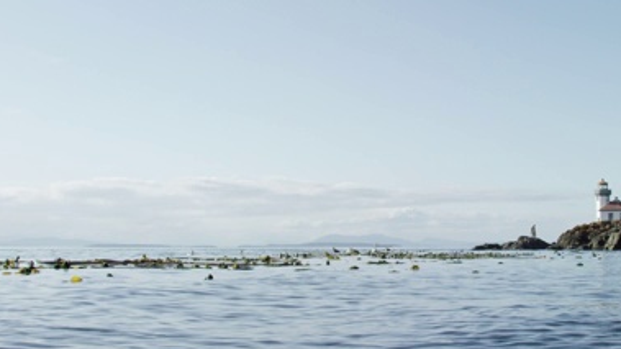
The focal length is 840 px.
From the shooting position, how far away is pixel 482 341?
1824 cm

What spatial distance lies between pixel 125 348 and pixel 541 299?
17.1 metres

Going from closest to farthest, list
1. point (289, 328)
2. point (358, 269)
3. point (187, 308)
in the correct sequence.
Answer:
1. point (289, 328)
2. point (187, 308)
3. point (358, 269)

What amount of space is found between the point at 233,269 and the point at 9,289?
21.6 metres

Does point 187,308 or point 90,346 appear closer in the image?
point 90,346

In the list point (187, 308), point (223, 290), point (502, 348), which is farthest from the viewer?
point (223, 290)

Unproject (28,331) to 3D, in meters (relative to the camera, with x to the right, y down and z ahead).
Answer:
(-6.63, 3.72, 20.67)

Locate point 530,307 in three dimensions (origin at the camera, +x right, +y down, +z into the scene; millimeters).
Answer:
(7017, 4255, 26443)

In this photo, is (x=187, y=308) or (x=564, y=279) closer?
(x=187, y=308)

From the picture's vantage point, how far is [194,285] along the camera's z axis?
127ft

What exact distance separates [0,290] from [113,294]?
5.12m

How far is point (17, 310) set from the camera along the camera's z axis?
26.2 meters

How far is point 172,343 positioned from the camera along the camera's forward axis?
1860 centimetres

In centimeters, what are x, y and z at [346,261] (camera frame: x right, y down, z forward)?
(312, 744, 7209)

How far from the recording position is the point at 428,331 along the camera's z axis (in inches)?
796

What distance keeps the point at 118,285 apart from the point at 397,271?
2094cm

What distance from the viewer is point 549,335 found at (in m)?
19.1

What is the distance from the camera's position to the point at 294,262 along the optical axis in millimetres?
66399

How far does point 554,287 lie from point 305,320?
16780 millimetres

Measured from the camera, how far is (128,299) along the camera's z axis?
1213 inches

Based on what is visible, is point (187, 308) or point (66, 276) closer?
point (187, 308)

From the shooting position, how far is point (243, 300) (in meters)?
30.3

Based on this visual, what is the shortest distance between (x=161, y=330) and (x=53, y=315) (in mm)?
5172
